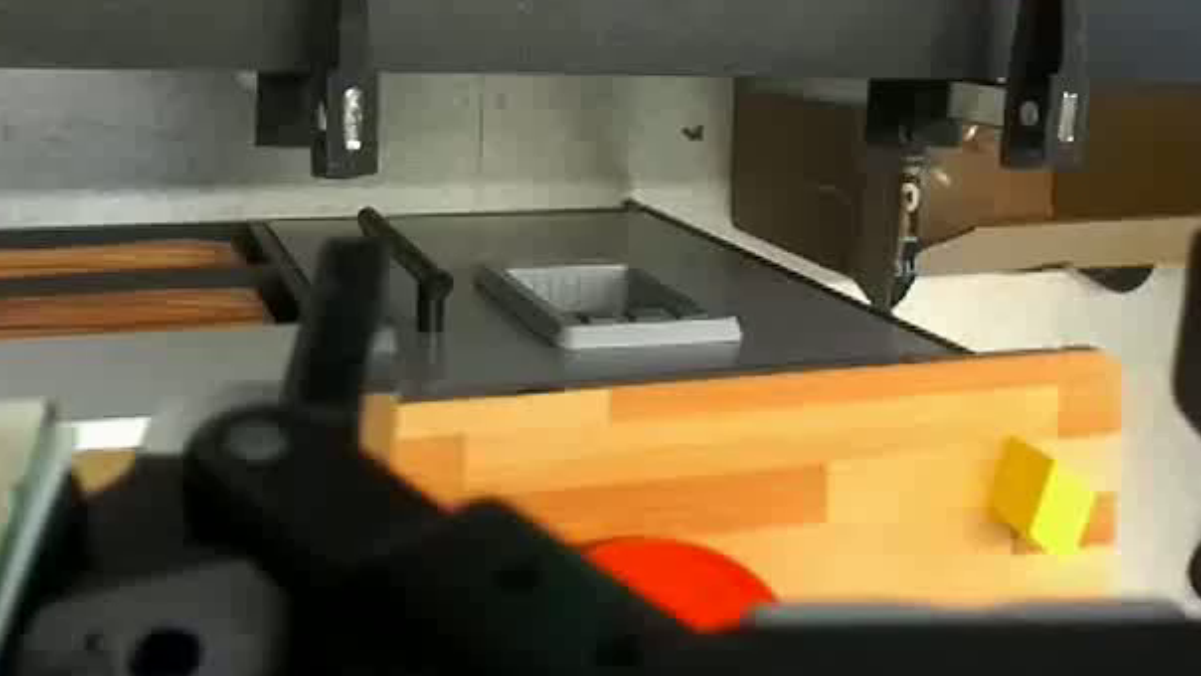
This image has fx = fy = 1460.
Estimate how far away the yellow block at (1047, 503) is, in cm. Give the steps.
Real size ≈ 5.3 cm
Opposite edges: (997, 470), (1085, 528)
Apparent size = √((1085 − 997)² + (528 − 470)²) = 105 px
Depth = focal length × real size / apparent size = 1460 × 5.3 / 105 = 73.7 cm
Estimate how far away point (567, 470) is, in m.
0.69
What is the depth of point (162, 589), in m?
0.11
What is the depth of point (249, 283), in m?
1.01
